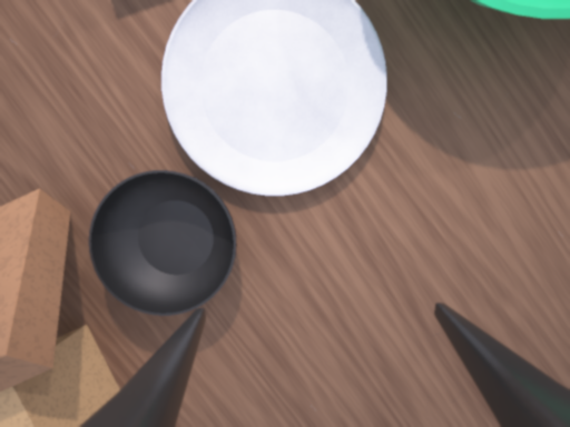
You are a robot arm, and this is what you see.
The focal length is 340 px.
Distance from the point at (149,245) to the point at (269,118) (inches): 4.5
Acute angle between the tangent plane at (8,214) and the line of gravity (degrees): 48
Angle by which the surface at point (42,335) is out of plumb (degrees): 0
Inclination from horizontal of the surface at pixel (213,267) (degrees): 38
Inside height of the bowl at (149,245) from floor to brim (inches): 1.0
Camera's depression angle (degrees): 86
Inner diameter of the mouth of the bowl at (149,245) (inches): 3.3
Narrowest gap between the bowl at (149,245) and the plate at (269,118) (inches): 0.3
